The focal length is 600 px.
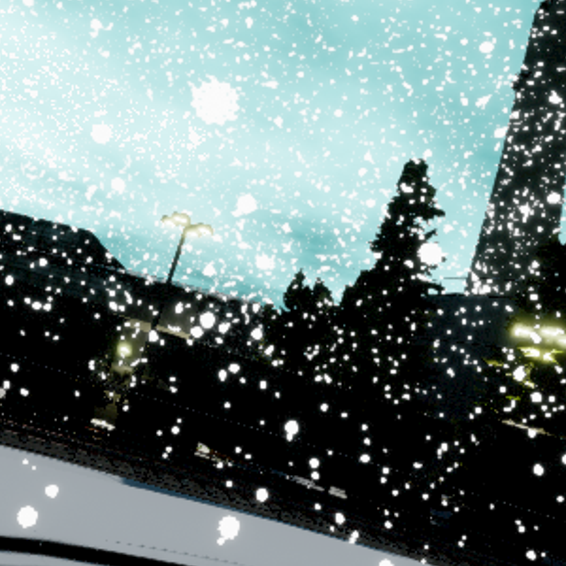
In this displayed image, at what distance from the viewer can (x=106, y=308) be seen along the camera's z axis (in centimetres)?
3197

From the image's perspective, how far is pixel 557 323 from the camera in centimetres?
3130

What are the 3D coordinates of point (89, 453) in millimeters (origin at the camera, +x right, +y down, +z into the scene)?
(-5509, 4826, 16634)

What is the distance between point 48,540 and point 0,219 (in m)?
34.9

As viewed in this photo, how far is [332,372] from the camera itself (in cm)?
3629

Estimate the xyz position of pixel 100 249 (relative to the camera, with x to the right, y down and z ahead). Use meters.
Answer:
(-12.15, -2.15, 38.78)

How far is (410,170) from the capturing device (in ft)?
121

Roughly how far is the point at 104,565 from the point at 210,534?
348cm

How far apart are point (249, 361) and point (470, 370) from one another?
18743 millimetres

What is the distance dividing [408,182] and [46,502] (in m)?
30.7

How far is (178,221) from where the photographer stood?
2705cm

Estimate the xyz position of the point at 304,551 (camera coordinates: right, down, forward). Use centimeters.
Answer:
(39, 567, 1293)

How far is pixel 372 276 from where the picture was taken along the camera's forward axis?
3531 cm

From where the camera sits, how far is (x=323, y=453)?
75.0ft

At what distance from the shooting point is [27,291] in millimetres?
19636

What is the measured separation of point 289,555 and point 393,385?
72.2ft

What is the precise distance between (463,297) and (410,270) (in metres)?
5.37

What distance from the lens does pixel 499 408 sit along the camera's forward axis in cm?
3023
